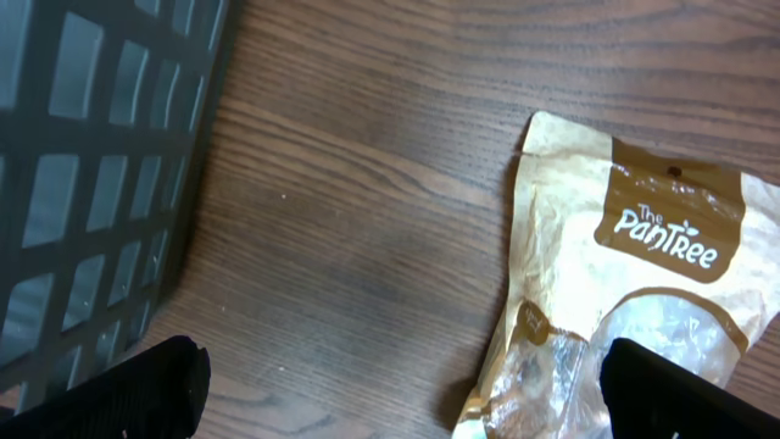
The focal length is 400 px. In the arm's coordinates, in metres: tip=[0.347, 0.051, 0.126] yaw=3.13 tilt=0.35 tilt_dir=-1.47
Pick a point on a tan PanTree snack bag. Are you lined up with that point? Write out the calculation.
Tan PanTree snack bag: pixel (646, 255)
Going straight down, the gripper lands at: (399, 255)
Error right in the picture ≈ 0.124 m
Error up in the picture ≈ 0.006 m
Picture right, in the arm's axes = (cos(yaw), sin(yaw)) = (cos(3.13), sin(3.13)) = (-1.000, 0.012)
Picture up, in the arm's axes = (-sin(yaw), cos(yaw)) = (-0.012, -1.000)
Move = error right · picture right + error up · picture up = 0.124 · (-1.000, 0.012) + 0.006 · (-0.012, -1.000) = (-0.124, -0.005) m
New position = tip + move = (0.347, 0.051) + (-0.124, -0.005) = (0.223, 0.046) m
Length of the move = √((-0.124)² + (-0.005)²) = 0.124 m
Lined up (within 0.02 m)? 0.124 ≥ 0.02, so no
